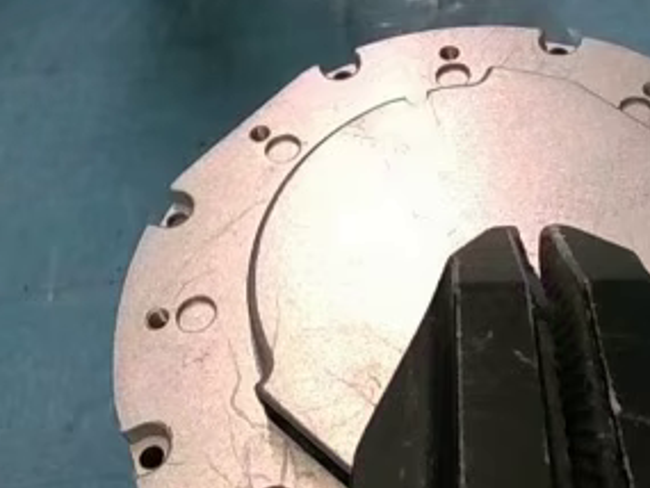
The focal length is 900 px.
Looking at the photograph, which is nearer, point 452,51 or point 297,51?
point 452,51

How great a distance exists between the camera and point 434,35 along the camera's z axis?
0.448 feet

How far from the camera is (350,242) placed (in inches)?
4.36

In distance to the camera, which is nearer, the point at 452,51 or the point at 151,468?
the point at 151,468

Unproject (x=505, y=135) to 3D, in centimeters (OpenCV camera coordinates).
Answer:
(2.4, -1.4, 11.7)

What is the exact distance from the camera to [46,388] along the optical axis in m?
0.171

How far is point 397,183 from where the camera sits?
11.5 cm

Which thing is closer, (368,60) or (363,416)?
(363,416)

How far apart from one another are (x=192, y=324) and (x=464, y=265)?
41 mm

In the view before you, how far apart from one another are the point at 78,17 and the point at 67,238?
8.9 centimetres

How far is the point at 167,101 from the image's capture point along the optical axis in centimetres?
22.3

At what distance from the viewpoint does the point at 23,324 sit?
18.4cm

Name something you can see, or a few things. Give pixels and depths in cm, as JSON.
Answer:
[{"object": "lid", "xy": [459, 174], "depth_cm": 11.4}]

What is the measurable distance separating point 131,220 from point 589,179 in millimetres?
115

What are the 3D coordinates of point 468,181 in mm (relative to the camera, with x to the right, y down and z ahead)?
(19, -8, 113)

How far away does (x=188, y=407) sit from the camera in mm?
106

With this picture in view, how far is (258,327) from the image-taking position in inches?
4.23

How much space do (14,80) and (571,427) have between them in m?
0.209
